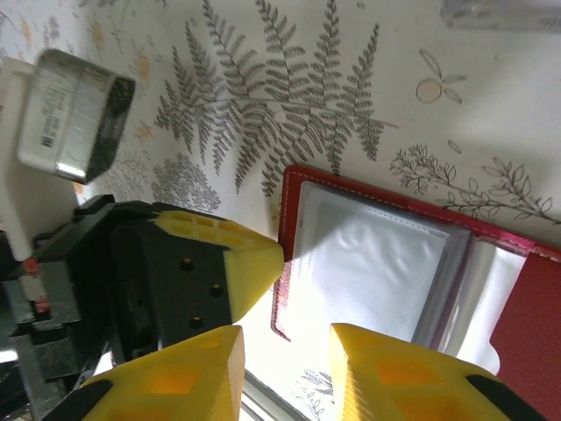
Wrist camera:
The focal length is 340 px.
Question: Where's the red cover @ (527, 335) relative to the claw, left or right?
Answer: right

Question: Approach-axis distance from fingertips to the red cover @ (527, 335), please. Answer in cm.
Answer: 1.7 centimeters

